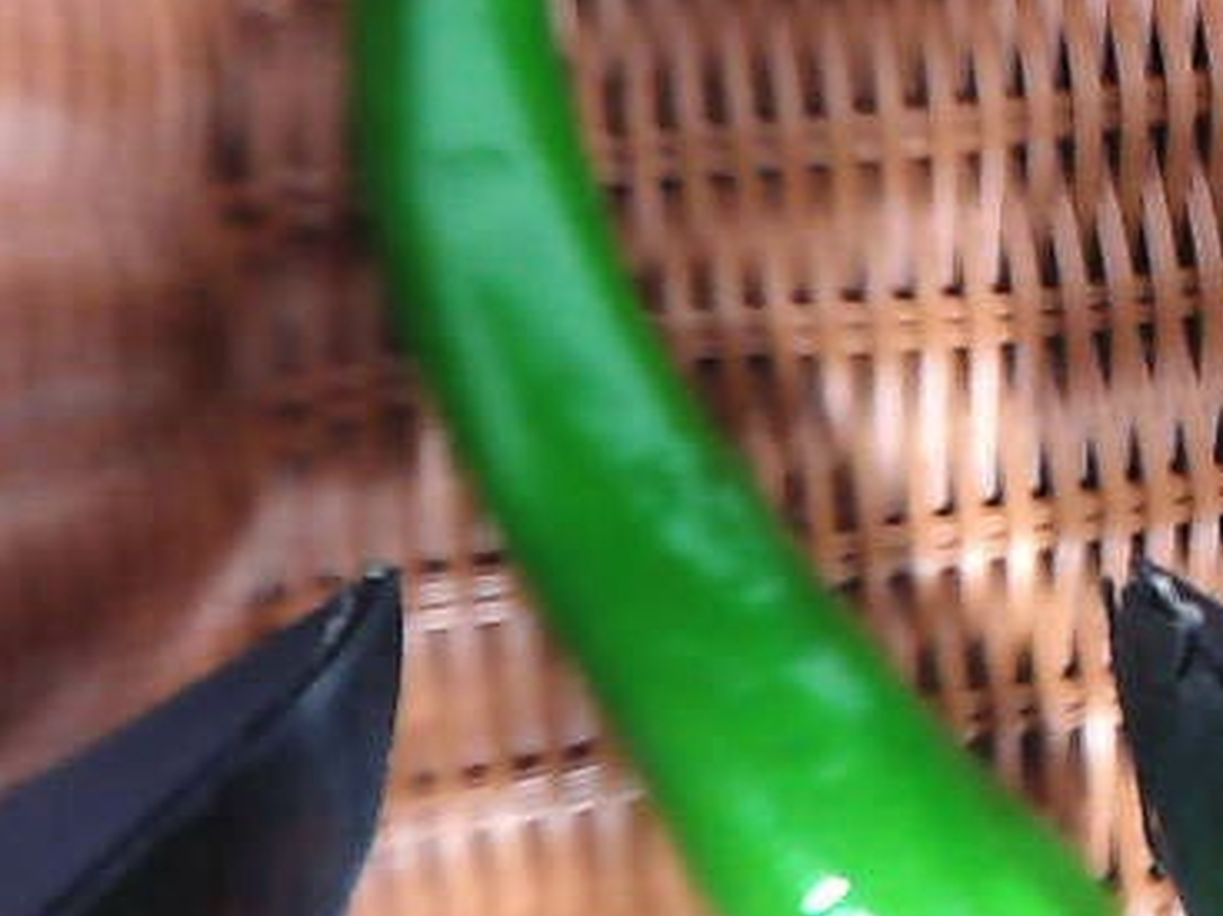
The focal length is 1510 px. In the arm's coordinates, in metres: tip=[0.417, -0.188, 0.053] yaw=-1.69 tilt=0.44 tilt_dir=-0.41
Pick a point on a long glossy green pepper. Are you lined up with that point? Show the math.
Long glossy green pepper: at (638, 507)
Where the gripper would land: (763, 617)
Offset right in the picture ≈ -0.011 m
Offset up in the picture ≈ 0.010 m
Picture right, in the arm's axes = (cos(yaw), sin(yaw)) = (cos(-1.69), sin(-1.69)) = (-0.119, -0.993)
Picture up, in the arm's axes = (-sin(yaw), cos(yaw)) = (0.993, -0.119)
Move = offset right × picture right + offset up × picture up = -0.011 × (-0.119, -0.993) + 0.010 × (0.993, -0.119) = (0.011, 0.010) m
Goal = tip + move = (0.417, -0.188) + (0.011, 0.010) = (0.428, -0.178) m
Length of the move = √(0.011² + 0.010²) = 0.015 m
Lined up (within 0.02 m)? 0.015 < 0.02, so yes
